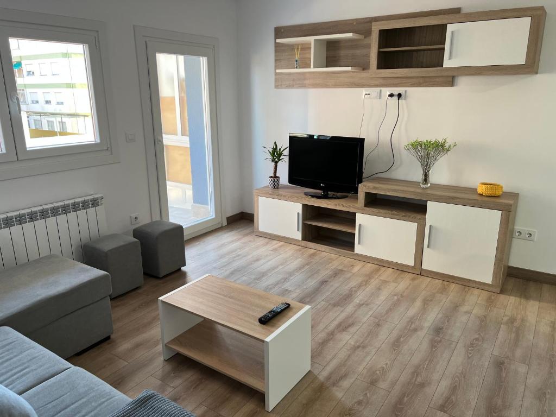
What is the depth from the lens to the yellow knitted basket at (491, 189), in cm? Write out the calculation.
Opposite edges: (477, 189), (503, 190)
Physical size across the view ≈ 21.1 cm
Apparent size = √((503 − 477)² + (190 − 189)²) = 26 px
Focal length ≈ 420 px
Distance = focal length × physical size / apparent size = 420 × 21.1 / 26 = 340.8 cm
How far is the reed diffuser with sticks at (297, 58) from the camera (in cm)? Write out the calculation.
Opposite edges: (298, 44), (295, 69)
Physical size across the view ≈ 25.4 cm
Apparent size = √((298 − 295)² + (69 − 44)²) = 25 px
Distance = focal length × physical size / apparent size = 420 × 25.4 / 25 = 426.7 cm
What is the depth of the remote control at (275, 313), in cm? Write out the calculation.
Opposite edges: (259, 323), (287, 302)
Physical size across the view ≈ 19.0 cm
Apparent size = √((287 − 259)² + (323 − 302)²) = 35 px
Distance = focal length × physical size / apparent size = 420 × 19.0 / 35 = 228.0 cm
